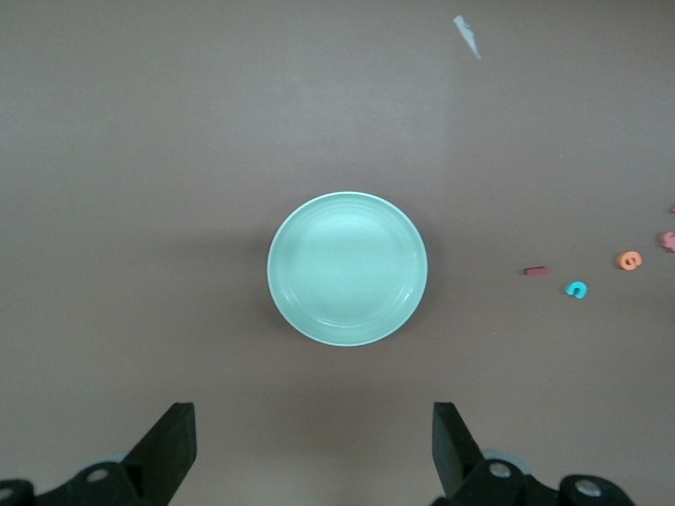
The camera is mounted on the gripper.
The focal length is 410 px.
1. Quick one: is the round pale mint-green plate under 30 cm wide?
Yes.
